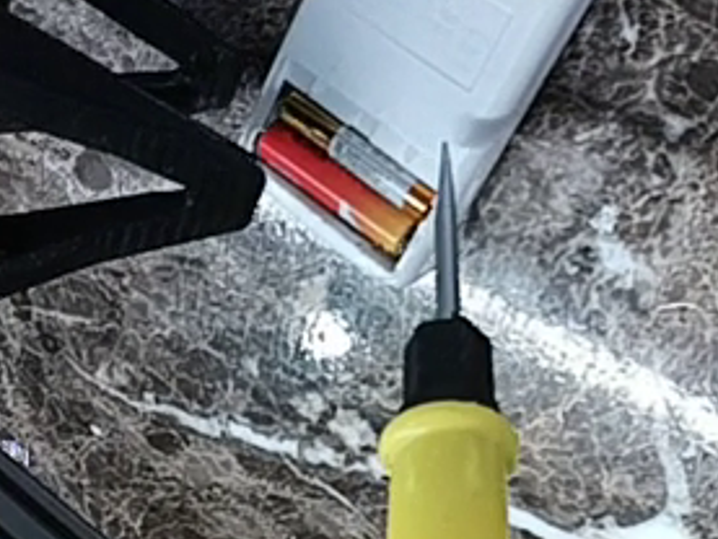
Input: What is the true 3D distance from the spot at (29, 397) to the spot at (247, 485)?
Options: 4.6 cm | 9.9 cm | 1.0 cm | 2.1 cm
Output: 9.9 cm
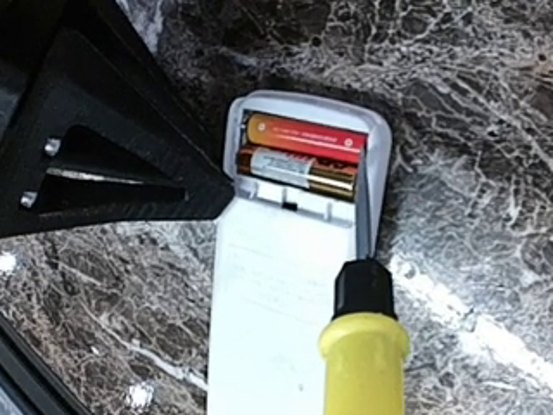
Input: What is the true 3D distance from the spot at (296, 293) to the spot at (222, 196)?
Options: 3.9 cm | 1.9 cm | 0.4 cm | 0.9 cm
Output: 3.9 cm
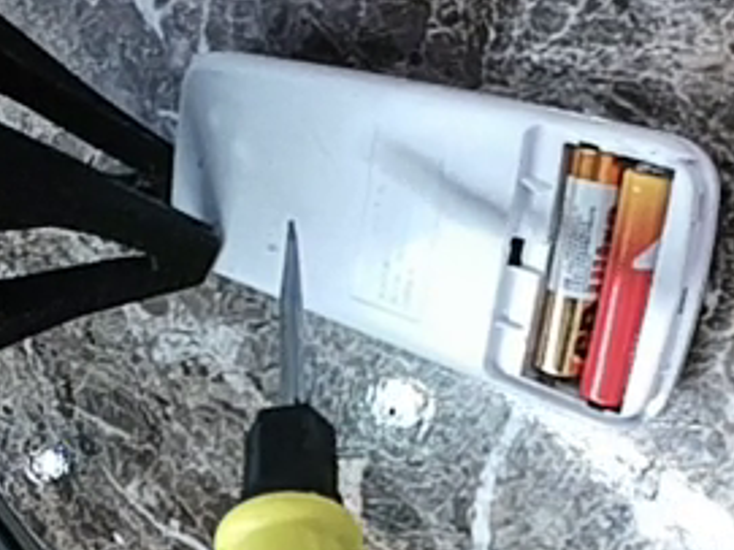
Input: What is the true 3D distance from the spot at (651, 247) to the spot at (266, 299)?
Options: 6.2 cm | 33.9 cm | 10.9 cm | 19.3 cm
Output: 10.9 cm
